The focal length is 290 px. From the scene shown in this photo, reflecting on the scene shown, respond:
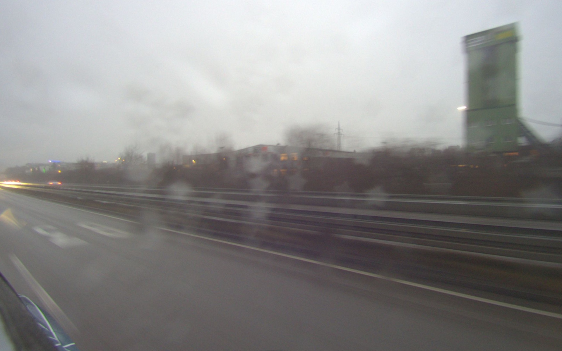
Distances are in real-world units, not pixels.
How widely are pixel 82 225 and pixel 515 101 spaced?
61917 millimetres

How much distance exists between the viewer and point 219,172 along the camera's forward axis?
122ft

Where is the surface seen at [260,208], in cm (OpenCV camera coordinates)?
(-48, 99, 876)

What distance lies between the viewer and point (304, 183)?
24.5 metres

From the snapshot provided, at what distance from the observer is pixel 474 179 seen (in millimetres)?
16625

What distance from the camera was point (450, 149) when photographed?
73.6ft

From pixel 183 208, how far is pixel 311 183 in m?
15.4

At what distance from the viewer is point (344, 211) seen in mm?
6568

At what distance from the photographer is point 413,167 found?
20113 mm

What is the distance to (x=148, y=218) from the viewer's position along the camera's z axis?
11.6 meters

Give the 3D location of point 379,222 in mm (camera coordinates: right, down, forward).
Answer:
(2079, 946, 5906)

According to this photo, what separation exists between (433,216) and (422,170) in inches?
677

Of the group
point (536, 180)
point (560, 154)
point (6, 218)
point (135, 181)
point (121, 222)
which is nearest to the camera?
point (121, 222)

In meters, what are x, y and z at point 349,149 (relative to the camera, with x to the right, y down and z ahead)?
(6.17, -2.04, 24.57)

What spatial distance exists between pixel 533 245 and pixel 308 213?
4.43 meters

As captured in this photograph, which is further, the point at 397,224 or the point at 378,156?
the point at 378,156

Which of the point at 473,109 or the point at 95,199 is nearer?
the point at 95,199

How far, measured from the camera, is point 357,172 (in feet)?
71.7

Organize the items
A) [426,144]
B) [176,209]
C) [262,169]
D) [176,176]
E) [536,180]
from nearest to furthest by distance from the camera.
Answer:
[176,209], [536,180], [426,144], [262,169], [176,176]

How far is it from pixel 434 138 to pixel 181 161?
29620 mm

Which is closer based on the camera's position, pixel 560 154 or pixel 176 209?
pixel 176 209

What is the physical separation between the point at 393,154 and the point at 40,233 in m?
18.7

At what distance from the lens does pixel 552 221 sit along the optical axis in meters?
4.09
